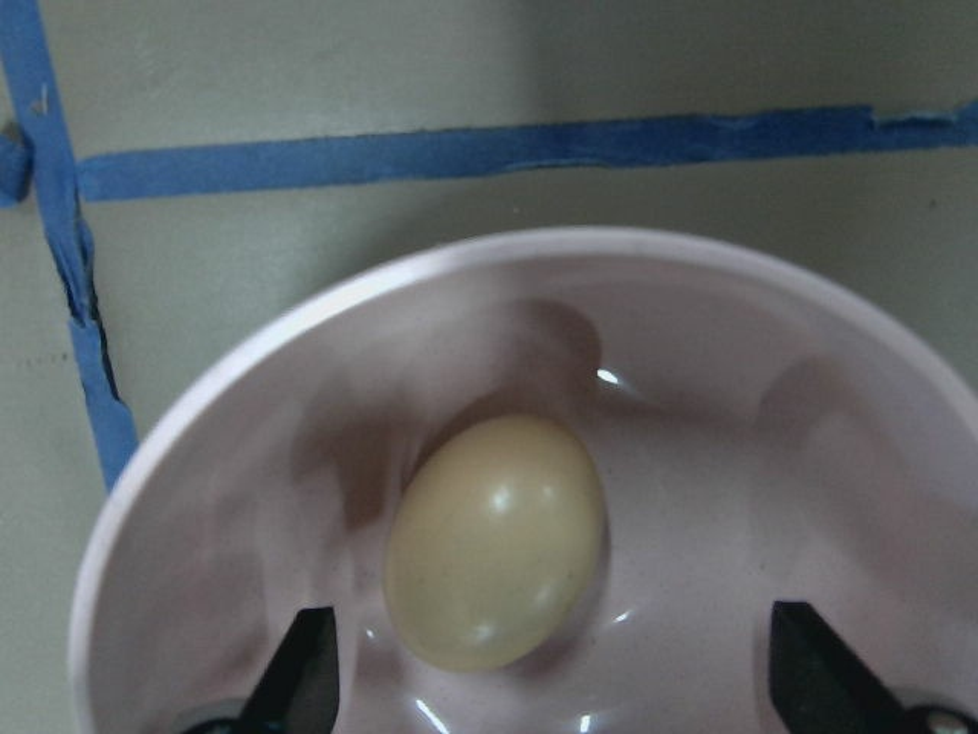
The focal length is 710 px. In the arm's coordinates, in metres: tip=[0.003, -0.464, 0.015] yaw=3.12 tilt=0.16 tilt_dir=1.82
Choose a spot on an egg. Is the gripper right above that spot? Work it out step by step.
Egg: at (494, 543)
Going straight down, the gripper lands at: (537, 568)
Offset right in the image ≈ -0.013 m
Offset up in the image ≈ 0.031 m
Image right, in the arm's axes = (cos(yaw), sin(yaw)) = (cos(3.12), sin(3.12)) = (-1.000, 0.022)
Image up, in the arm's axes = (-sin(yaw), cos(yaw)) = (-0.022, -1.000)
Move = offset right * image right + offset up * image up = -0.013 * (-1.000, 0.022) + 0.031 * (-0.022, -1.000) = (0.012, -0.031) m
Target = tip + move = (0.003, -0.464) + (0.012, -0.031) = (0.015, -0.495) m
Length of the move = sqrt(0.012^2 + (-0.031)^2) = 0.033 m
Lined up (within 0.02 m)? 0.033 >= 0.02, so no
